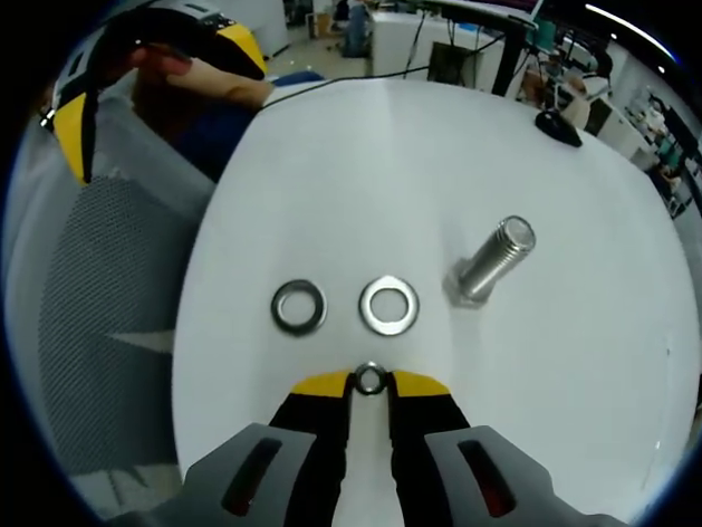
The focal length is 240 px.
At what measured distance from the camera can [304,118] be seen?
9.49 inches

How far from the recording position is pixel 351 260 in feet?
0.503

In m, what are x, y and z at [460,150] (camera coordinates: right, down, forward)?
(0.109, -0.115, 0.201)

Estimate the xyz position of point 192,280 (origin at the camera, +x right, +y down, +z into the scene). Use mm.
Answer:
(-125, 13, 156)

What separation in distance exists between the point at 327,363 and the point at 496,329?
0.106m

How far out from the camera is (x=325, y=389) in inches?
3.33

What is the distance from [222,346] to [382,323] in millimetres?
104

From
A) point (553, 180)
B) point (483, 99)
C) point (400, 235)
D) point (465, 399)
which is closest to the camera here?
point (465, 399)

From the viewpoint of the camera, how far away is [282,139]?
0.224m

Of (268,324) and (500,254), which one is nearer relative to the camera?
(500,254)

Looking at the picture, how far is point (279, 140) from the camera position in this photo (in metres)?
0.224

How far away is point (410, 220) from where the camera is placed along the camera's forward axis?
0.165 m

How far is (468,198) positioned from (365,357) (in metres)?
0.146

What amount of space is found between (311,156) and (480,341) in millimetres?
204

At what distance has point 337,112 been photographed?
0.243 m

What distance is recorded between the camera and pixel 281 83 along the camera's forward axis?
1.545 feet

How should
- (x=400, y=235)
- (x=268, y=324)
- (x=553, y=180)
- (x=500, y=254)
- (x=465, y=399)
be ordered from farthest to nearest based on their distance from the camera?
(x=553, y=180), (x=400, y=235), (x=268, y=324), (x=465, y=399), (x=500, y=254)

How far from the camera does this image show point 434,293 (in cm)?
13.9

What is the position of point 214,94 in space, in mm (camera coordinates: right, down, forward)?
(-337, -415, 397)

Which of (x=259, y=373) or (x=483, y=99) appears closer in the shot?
(x=259, y=373)

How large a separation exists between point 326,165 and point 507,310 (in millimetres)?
184

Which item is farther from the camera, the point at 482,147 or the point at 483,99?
the point at 483,99

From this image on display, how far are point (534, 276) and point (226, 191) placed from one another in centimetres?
27.2
